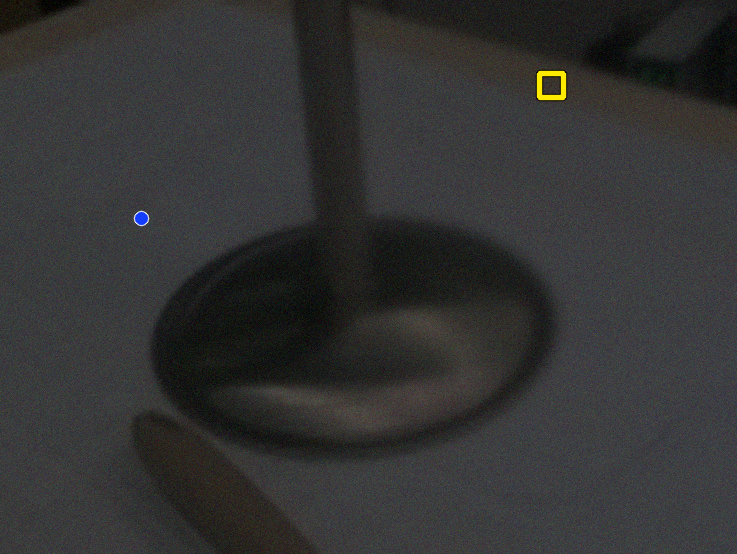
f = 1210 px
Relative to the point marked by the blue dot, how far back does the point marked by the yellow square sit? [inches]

3.3 in

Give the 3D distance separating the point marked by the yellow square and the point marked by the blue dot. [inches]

8.7 in

